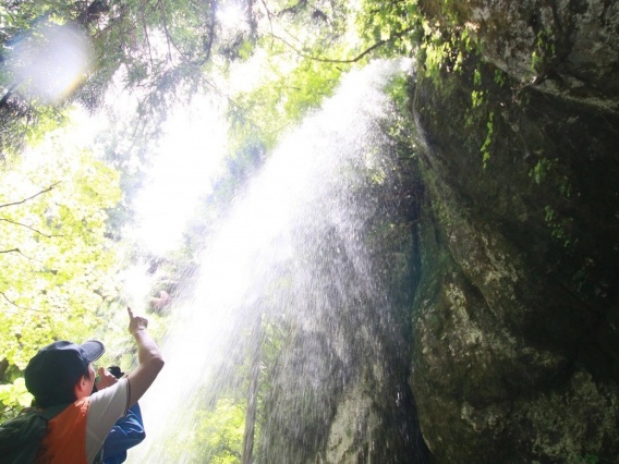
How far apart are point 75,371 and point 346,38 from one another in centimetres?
758

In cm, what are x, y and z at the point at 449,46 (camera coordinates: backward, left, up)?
(-433, -169, 224)

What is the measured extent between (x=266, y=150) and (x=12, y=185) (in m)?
6.84

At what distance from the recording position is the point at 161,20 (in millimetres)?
5400

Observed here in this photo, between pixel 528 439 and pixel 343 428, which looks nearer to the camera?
pixel 528 439

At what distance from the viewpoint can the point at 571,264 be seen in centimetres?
366

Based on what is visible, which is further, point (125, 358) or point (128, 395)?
point (125, 358)

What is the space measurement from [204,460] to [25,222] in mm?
11505

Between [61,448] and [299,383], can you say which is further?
[299,383]

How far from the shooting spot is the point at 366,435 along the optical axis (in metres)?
6.52

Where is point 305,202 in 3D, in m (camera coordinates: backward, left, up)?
(-10.02, 0.11, 0.84)

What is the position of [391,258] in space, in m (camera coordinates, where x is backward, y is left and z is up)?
(-7.61, -1.75, -0.57)

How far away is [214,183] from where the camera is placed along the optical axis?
12.1 m

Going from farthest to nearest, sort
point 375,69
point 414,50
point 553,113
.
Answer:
point 375,69, point 414,50, point 553,113

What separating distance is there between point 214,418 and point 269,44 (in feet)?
44.0

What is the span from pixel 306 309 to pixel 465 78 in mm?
6797

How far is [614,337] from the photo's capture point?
3682 millimetres

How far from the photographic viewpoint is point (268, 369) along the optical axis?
11.2 meters

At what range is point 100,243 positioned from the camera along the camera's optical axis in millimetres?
11419

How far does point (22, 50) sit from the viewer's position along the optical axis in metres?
4.64

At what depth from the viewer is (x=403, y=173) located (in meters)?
7.90

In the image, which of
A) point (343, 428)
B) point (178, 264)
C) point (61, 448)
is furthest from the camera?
point (178, 264)

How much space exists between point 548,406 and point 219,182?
10.4 m
